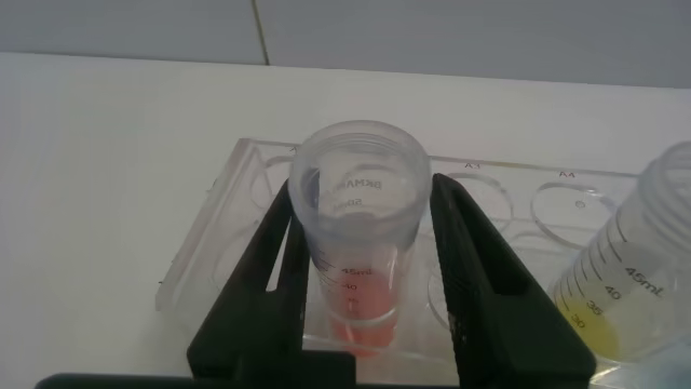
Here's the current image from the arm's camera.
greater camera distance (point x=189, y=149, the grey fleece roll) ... grey fleece roll not visible
closer to viewer point x=493, y=302 vs point x=198, y=252 ... point x=493, y=302
